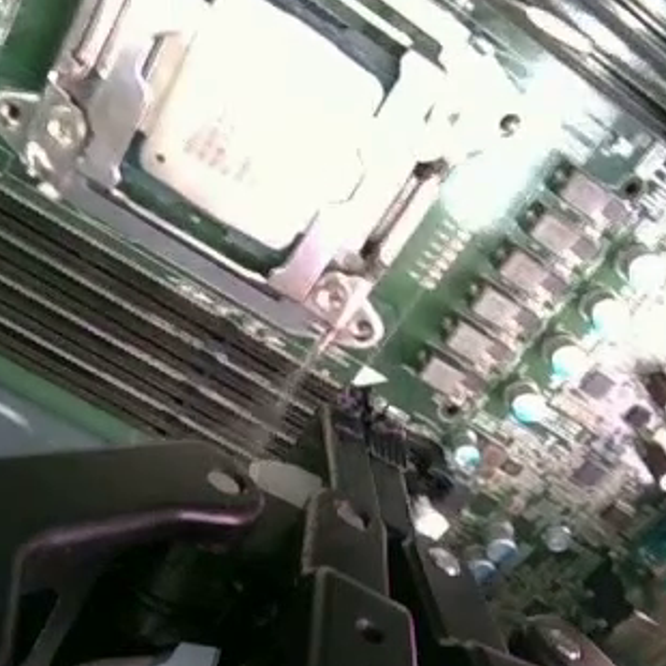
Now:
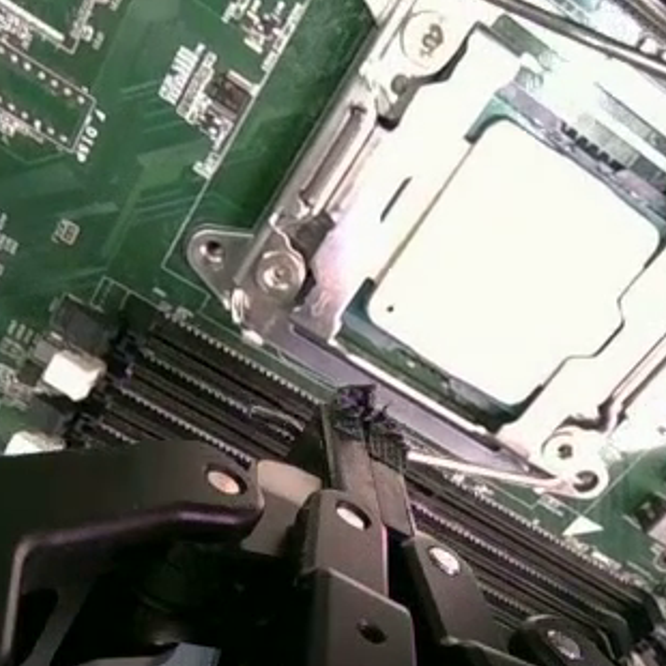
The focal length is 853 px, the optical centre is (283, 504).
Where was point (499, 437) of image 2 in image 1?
[275, 284]
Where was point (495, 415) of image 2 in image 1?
[266, 262]
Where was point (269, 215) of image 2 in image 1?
[50, 74]
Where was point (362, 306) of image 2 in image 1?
[135, 156]
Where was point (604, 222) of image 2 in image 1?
[335, 77]
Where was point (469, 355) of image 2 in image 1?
[234, 202]
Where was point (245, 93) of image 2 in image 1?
out of view
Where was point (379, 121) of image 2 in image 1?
out of view
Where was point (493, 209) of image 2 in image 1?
[235, 63]
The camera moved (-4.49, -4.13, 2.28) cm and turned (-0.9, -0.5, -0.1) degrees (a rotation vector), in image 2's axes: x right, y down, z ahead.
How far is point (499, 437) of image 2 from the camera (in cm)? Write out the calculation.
Match in image 1: (275, 284)
Lens distortion: small
Corrected for the turn = (275, 284) rotated by (0.9, 0.5, 0.1) degrees = (283, 270)
Parallax in x = 283 - 499 = -216 px
Pixels from centre = 283 - 283 = 0 px
Depth = (focal length × move right - pixels from centre × move ahead) / parallax = (853 × (-4.49) - 0 × 2.28) / (-216) = (-3829.97 - 0) / (-216) = -3829.97 / (-216) = 17.7 cm
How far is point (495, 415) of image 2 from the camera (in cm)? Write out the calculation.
Match in image 1: (266, 262)
Lens distortion: small
Corrected for the turn = (266, 262) rotated by (0.9, 0.5, 0.1) degrees = (274, 247)
Parallax in x = 274 - 495 = -221 px
Pixels from centre = 274 - 283 = -9 px
Depth = (focal length × move right - pixels from centre × move ahead) / parallax = (853 × (-4.49) - (-9) × 2.28) / (-221) = (-3829.97 - (-20.52)) / (-221) = -3809.45 / (-221) = 17.2 cm
